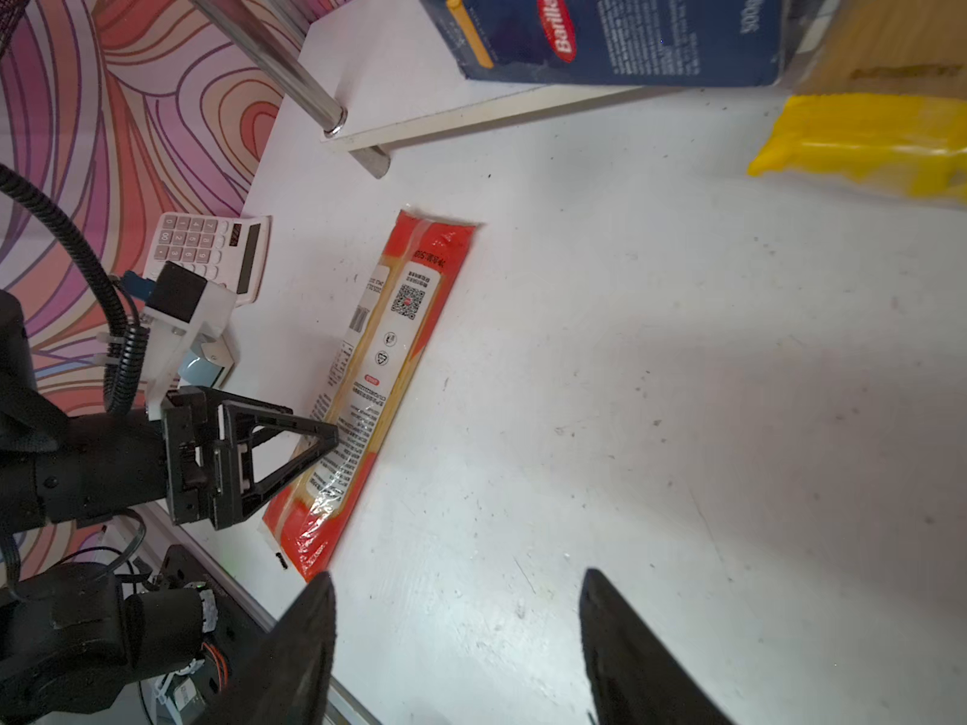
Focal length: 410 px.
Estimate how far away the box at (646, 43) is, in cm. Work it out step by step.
True size ≈ 18.6 cm
Endpoints: (446, 43), (784, 43)
Size in pixels = 784 − 446 = 338 px
Distance = focal length × true size ÷ size in pixels = 410 × 18.6 ÷ 338 = 22.6 cm
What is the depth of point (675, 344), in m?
0.232
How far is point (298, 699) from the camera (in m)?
0.072
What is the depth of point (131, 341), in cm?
23.1
